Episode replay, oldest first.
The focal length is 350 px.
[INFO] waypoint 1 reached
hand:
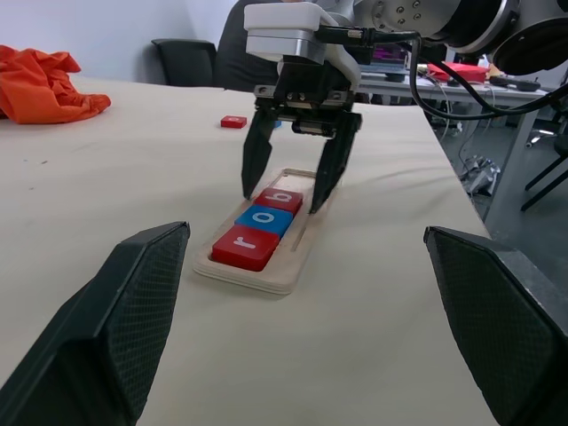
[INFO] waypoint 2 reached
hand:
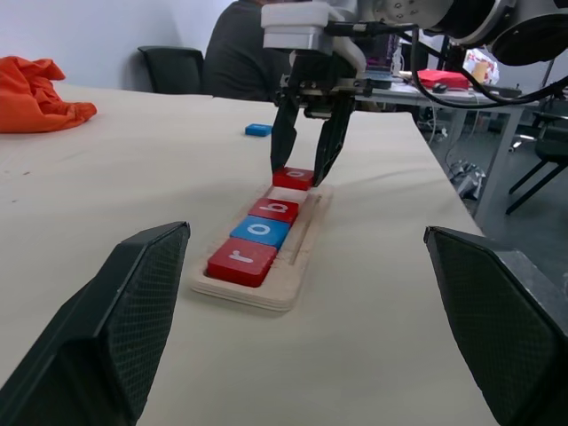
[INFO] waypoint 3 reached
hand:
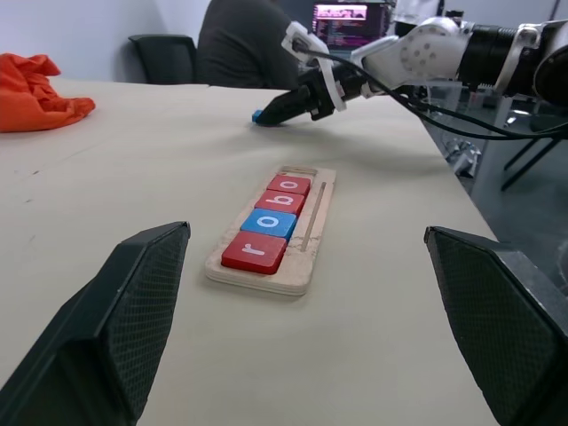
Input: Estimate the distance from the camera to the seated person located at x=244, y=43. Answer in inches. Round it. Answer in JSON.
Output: {"estimate_in": 39}
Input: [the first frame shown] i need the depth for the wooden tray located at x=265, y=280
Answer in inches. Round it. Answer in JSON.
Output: {"estimate_in": 7}
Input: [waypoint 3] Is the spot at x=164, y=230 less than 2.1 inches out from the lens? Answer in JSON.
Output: {"estimate": false}
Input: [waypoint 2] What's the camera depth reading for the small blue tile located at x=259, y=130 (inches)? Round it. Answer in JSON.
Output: {"estimate_in": 18}
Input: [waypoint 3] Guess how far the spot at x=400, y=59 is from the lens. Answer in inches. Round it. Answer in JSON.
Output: {"estimate_in": 14}
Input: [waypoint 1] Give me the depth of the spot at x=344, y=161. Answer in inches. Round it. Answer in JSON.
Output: {"estimate_in": 9}
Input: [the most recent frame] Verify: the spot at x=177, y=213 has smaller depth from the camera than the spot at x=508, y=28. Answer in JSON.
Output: {"estimate": true}
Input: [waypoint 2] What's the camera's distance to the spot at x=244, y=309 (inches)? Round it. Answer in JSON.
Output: {"estimate_in": 7}
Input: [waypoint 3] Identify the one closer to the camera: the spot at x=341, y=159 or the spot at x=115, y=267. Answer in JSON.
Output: {"estimate": "spot at x=115, y=267"}
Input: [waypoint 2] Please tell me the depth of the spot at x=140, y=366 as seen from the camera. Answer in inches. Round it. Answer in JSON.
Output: {"estimate_in": 3}
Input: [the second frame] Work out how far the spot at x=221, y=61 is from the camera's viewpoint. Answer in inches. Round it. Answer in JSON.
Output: {"estimate_in": 39}
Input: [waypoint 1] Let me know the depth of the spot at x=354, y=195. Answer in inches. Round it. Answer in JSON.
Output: {"estimate_in": 12}
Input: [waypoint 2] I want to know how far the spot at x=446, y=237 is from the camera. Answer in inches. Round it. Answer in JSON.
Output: {"estimate_in": 4}
